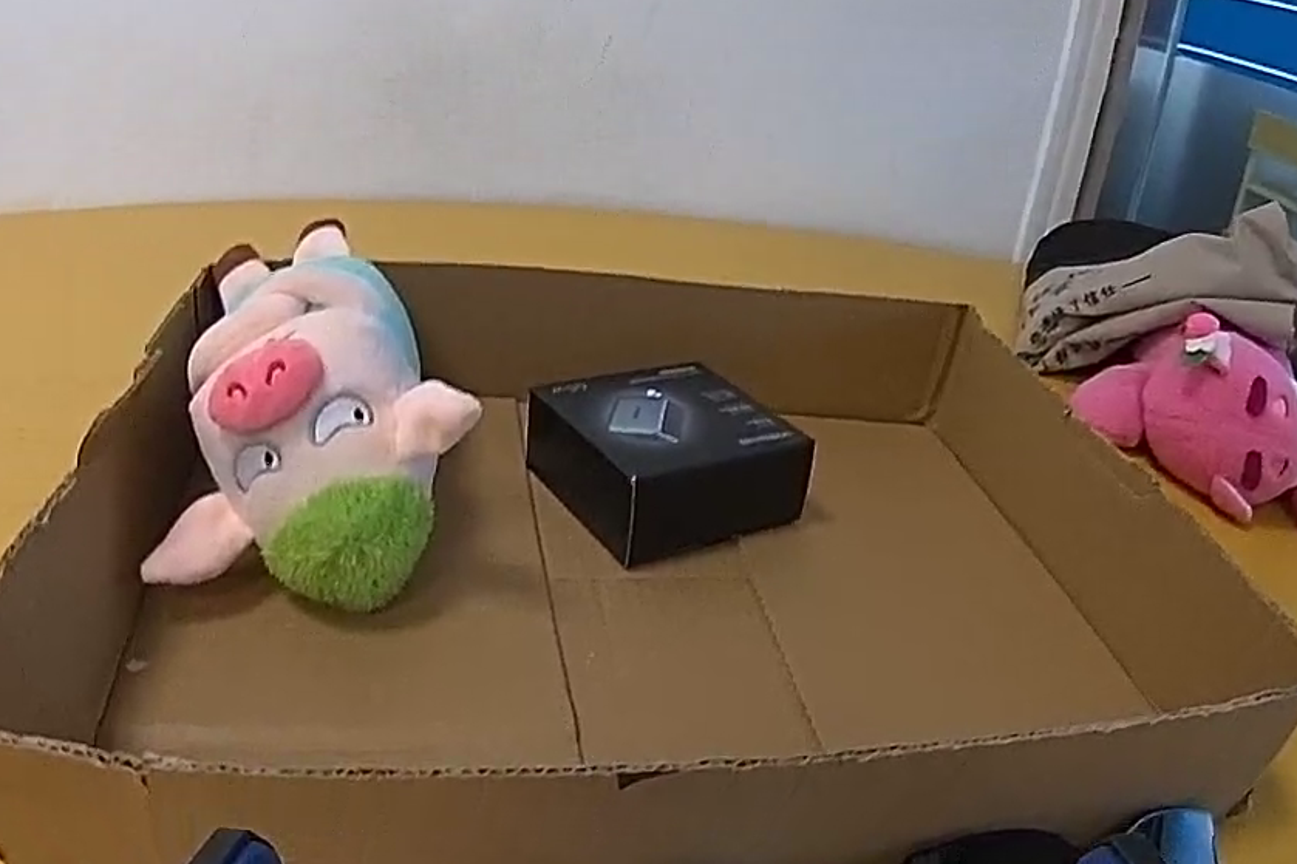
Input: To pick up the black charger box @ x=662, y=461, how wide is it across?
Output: 0.128 metres
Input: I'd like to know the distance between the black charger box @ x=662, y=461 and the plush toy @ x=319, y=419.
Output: 0.147 metres
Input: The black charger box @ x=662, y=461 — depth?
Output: 0.405 metres
